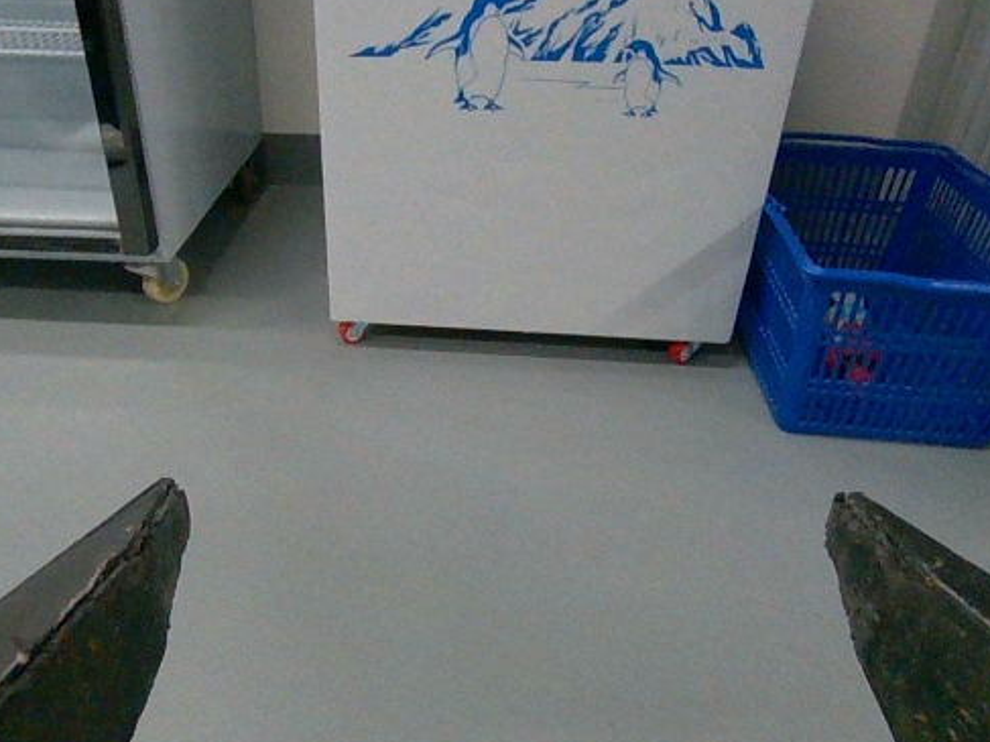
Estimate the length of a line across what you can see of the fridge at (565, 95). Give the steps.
Physical span ≈ 49.7 cm
Opposite edges: (320, 95), (787, 95)
Span in pixels = 787 − 320 = 467 px
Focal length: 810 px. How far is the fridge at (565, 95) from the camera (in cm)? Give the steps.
Depth = focal length × physical span ÷ span in pixels = 810 × 49.7 ÷ 467 = 86.2 cm
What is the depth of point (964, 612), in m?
0.08
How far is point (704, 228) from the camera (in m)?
0.93
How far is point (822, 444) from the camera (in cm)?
91.2
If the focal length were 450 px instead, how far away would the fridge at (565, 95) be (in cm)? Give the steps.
Depth = focal length × physical span ÷ span in pixels = 450 × 49.7 ÷ 467 = 47.9 cm
